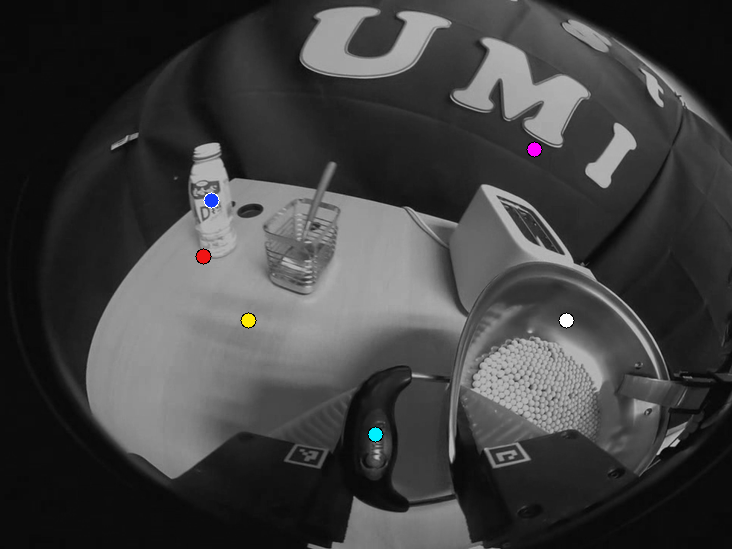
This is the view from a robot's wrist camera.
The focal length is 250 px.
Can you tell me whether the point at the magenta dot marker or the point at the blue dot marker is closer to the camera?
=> the point at the blue dot marker
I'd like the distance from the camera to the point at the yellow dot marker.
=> around 0.290 m
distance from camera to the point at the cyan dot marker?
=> around 0.080 m
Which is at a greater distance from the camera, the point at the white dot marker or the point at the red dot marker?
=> the point at the red dot marker
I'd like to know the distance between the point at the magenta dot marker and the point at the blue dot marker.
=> around 0.746 m
